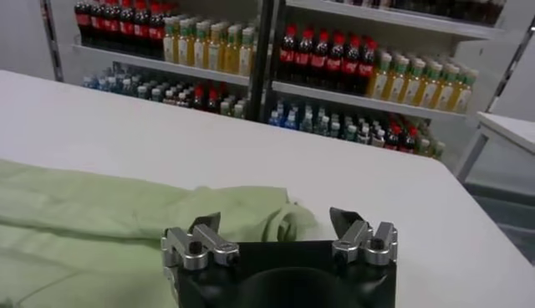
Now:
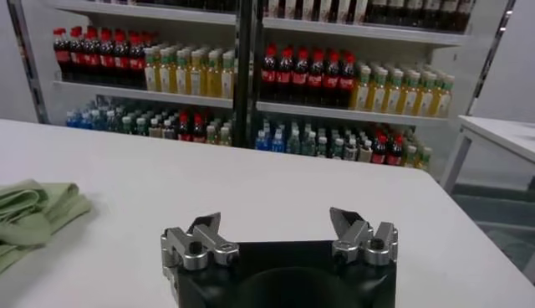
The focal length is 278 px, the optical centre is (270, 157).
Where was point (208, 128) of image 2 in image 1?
[222, 104]
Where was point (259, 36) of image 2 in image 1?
[281, 14]
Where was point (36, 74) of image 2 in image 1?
[55, 37]
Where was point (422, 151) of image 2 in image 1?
[435, 146]
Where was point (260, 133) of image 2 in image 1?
[273, 113]
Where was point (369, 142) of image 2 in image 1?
[382, 132]
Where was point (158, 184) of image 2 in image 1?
[175, 150]
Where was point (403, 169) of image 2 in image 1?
[416, 158]
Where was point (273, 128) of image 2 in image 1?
[287, 110]
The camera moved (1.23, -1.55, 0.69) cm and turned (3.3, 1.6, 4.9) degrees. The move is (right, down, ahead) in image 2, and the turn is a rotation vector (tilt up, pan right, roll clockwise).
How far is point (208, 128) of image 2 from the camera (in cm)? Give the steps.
Same point in image 1: (222, 104)
Lens distortion: small
Without the rotation = (222, 104) rotated by (-3.3, -1.6, -4.9) degrees = (211, 125)
Parallax in x = 211 − 208 = 3 px, too small to triangulate
Depth ≈ 137.8 cm
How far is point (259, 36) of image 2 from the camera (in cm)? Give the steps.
Same point in image 1: (281, 14)
Lens distortion: small
Without the rotation = (281, 14) rotated by (-3.3, -1.6, -4.9) degrees = (262, 34)
Parallax in x = 262 − 259 = 3 px, too small to triangulate
Depth ≈ 117.1 cm
